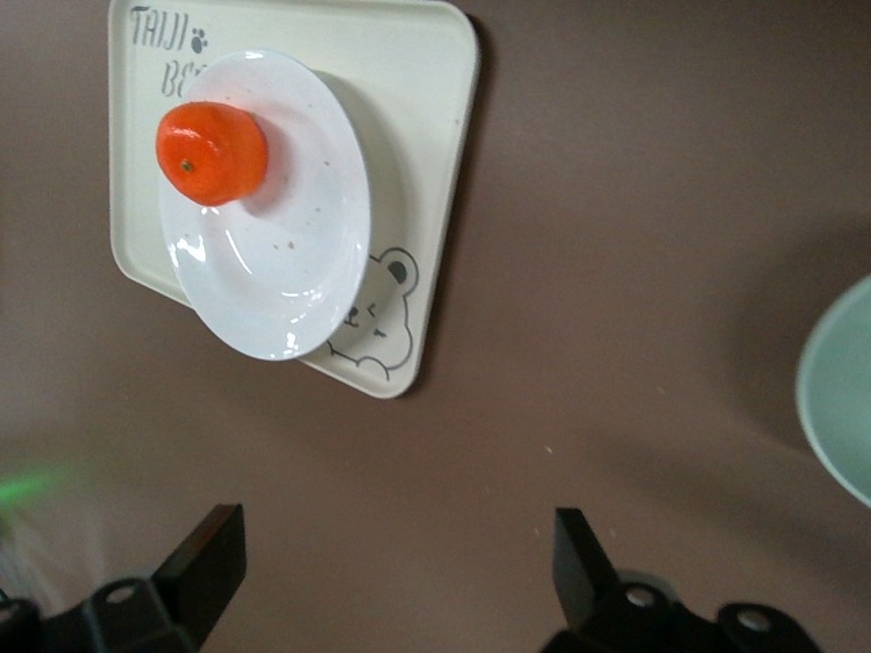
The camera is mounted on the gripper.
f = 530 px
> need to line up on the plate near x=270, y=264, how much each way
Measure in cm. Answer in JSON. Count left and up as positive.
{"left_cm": 12.8, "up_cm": 8.1}
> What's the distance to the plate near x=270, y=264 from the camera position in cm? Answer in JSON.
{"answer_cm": 44.0}
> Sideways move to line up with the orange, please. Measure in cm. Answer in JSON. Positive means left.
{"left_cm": 14.4}
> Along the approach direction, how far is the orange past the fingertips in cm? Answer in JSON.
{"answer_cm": 22.1}
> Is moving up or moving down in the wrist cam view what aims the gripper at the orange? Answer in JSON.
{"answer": "up"}
